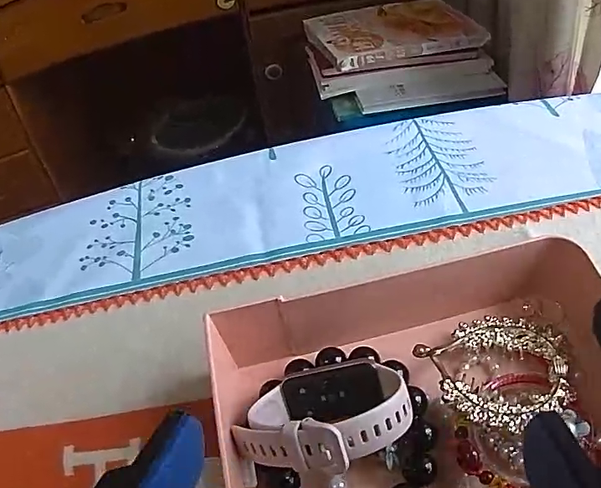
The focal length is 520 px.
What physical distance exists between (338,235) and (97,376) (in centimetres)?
16.3

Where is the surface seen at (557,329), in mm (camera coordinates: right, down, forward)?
(126, 42, 230)

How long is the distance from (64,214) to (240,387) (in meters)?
0.223

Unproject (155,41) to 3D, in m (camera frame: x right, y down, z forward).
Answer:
(-0.326, -0.442, 1.037)

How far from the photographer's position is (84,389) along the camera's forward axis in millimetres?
258

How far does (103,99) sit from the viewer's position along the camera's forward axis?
117.0cm

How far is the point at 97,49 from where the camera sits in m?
0.865

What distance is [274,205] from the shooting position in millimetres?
335

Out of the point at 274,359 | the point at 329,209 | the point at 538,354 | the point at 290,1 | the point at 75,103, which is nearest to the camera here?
the point at 538,354

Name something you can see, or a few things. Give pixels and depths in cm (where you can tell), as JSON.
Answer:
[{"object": "pink tray", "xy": [246, 350], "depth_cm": 24.0}, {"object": "blue tree-print cloth", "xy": [295, 198], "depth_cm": 33.7}, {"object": "wooden desk", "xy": [112, 22], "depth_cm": 83.7}, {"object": "white smartwatch", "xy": [326, 417]}]

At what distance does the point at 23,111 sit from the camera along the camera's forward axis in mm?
926

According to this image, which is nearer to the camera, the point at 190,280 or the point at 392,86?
the point at 190,280

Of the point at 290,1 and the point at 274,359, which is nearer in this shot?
the point at 274,359

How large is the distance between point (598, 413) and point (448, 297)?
93 mm

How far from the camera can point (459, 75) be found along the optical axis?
27.93 inches

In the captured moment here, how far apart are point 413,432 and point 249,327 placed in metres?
0.086

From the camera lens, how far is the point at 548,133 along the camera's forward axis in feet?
1.148

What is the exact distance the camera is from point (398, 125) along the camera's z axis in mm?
376
